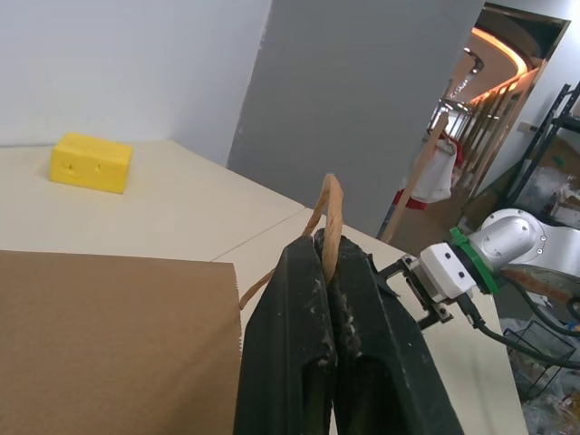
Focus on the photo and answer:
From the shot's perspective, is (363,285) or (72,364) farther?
(72,364)

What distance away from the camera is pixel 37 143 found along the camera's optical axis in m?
0.557

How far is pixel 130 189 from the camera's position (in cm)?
53.1

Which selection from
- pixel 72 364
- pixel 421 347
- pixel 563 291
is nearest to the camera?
pixel 421 347

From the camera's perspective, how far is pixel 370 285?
0.067 metres

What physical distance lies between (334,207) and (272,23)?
943 mm

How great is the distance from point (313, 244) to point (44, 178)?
524 millimetres

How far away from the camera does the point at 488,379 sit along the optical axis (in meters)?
0.396

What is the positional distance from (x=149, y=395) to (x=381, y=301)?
0.072 meters

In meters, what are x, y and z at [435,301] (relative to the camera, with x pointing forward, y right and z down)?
(0.349, 0.142, 0.082)

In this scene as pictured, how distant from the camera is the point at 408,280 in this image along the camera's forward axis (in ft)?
1.223

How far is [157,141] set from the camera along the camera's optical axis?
0.775 meters

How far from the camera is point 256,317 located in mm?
68

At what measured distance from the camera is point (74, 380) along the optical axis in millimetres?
96

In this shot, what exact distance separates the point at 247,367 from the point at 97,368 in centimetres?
6.3

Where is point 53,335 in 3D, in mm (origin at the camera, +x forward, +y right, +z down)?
(104, -70, 35)

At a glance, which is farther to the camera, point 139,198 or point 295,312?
point 139,198

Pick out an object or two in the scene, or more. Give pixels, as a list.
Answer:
- grey partition [362,101]
